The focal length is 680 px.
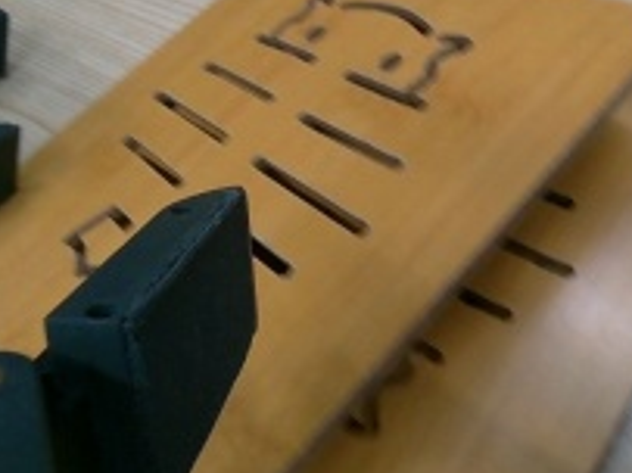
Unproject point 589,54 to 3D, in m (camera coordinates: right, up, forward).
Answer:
(0.059, 0.039, 0.137)

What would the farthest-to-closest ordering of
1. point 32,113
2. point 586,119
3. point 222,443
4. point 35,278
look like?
1. point 32,113
2. point 35,278
3. point 586,119
4. point 222,443

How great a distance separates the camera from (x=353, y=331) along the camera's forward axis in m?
0.128

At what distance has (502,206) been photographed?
128 mm

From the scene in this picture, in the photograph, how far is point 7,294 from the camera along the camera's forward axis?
17.1cm

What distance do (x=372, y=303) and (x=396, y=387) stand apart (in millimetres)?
20

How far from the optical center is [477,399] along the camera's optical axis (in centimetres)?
13.0

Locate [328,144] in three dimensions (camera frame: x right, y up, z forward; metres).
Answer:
(0.003, 0.021, 0.157)

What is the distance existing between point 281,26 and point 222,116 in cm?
3.3

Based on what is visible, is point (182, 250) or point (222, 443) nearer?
point (182, 250)

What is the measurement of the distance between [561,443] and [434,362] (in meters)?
0.029

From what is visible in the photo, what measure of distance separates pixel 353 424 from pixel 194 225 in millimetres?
69

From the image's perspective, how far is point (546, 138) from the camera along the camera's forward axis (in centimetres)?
13.2

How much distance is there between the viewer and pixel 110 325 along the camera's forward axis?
2.63 inches

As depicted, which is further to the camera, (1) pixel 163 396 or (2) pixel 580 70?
(2) pixel 580 70

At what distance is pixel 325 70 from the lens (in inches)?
6.78

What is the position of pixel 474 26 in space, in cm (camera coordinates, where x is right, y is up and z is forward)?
(3.8, 5.0, 15.7)

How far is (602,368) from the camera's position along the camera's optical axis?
4.93 inches

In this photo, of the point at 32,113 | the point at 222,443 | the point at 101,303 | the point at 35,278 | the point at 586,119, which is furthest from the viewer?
the point at 32,113

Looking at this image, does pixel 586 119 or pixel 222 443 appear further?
pixel 586 119

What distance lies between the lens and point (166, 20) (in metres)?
0.232

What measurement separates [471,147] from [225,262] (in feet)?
0.236
